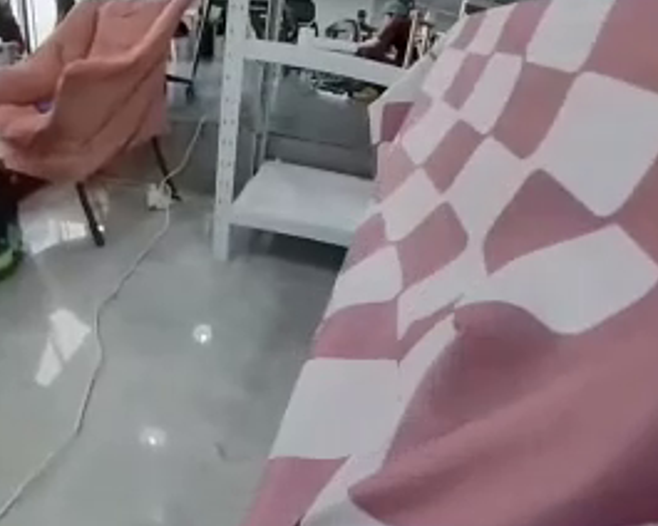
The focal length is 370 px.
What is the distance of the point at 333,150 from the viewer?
5.583 feet

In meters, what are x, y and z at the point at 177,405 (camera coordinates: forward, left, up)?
(0.742, 0.334, -0.312)

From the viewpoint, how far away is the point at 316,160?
67.66 inches

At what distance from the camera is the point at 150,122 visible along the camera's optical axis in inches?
53.94

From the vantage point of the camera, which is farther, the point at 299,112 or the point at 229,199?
the point at 299,112

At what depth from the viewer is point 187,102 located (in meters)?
2.049

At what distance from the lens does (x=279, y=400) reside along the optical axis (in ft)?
2.733

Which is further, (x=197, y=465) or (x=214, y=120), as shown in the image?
(x=214, y=120)

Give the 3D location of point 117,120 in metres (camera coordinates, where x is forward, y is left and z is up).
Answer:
(1.197, 0.700, 0.540)

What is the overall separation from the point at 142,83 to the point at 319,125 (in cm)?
87.7

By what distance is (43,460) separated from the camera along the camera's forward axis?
1.738 ft

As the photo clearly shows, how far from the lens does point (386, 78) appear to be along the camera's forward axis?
3.268ft

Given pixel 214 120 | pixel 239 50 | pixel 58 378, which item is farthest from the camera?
pixel 214 120

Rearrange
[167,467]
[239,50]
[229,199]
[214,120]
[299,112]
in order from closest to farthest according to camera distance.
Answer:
[167,467], [239,50], [229,199], [214,120], [299,112]

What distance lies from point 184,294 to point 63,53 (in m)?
1.238

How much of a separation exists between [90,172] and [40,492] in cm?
106.6

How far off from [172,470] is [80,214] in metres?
1.203

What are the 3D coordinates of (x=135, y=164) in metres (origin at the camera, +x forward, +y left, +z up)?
(1.618, 0.861, 0.495)

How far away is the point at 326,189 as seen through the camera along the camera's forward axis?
59.15 inches

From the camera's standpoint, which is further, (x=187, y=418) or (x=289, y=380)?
(x=289, y=380)

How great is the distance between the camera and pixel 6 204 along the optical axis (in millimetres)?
935

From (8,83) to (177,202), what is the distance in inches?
33.10

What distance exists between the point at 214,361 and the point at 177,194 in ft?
3.344
